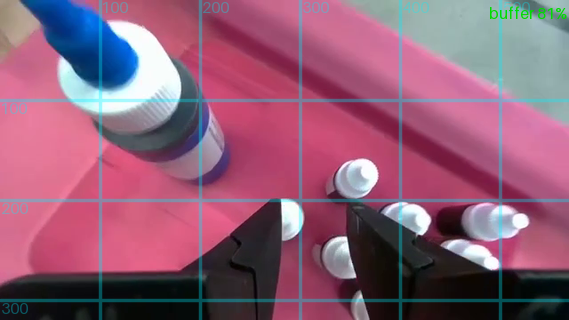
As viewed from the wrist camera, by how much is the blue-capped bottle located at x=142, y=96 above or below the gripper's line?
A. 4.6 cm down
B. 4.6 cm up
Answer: B
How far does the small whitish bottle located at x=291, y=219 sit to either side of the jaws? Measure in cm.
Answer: 1.0 cm left.
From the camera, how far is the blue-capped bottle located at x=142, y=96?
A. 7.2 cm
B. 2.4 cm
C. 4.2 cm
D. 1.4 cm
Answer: A
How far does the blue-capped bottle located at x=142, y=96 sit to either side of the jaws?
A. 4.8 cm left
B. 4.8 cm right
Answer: A
